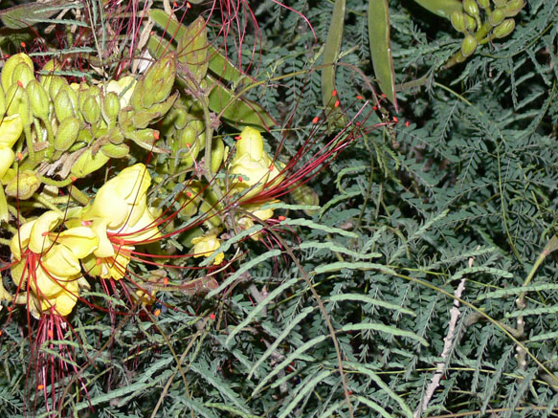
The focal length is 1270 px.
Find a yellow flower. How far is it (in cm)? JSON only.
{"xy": [117, 223], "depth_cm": 56.7}
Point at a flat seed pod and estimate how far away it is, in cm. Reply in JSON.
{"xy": [382, 31], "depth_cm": 64.2}
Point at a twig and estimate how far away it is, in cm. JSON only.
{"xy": [440, 358], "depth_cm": 56.4}
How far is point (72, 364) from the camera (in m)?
0.598
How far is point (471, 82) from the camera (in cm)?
69.4
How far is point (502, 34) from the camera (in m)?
0.641
